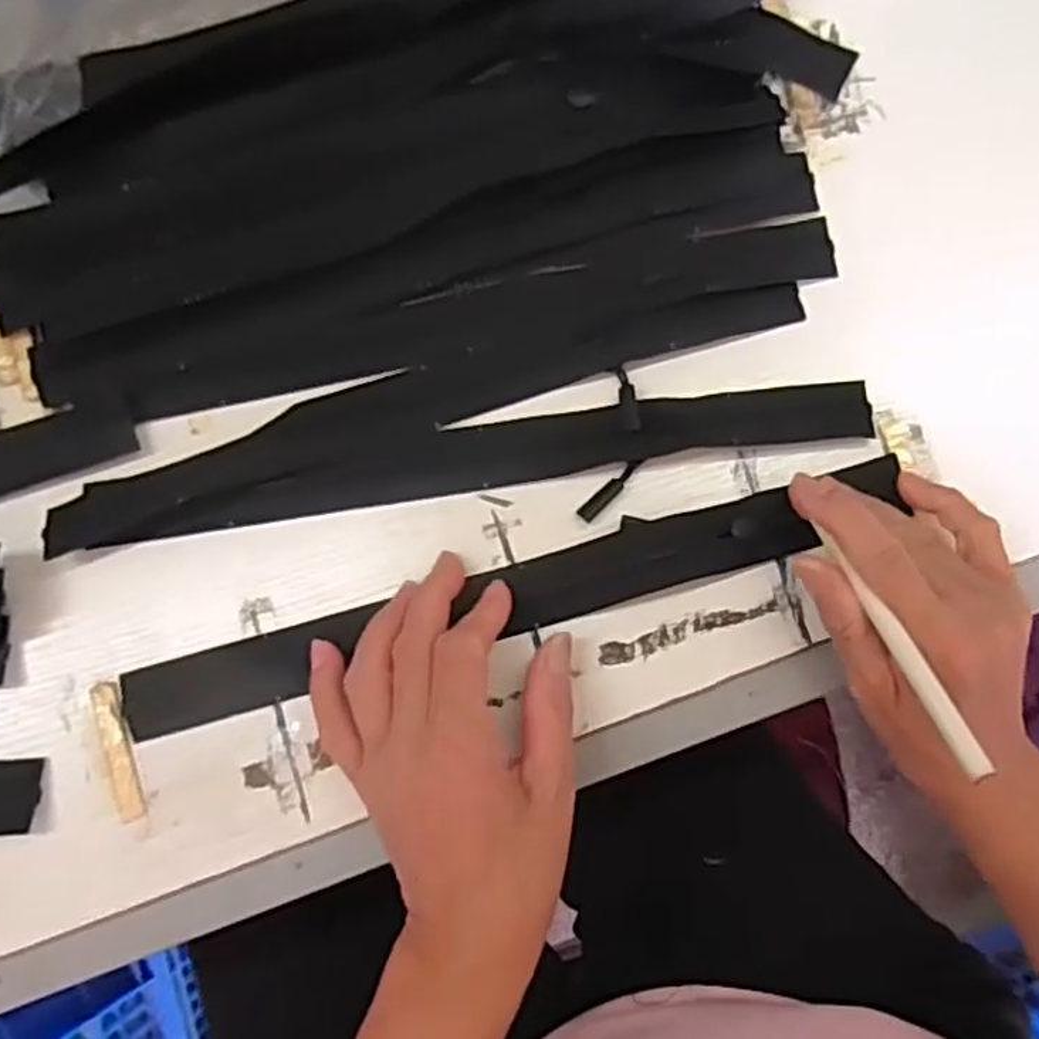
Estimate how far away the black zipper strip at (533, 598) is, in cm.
39.6
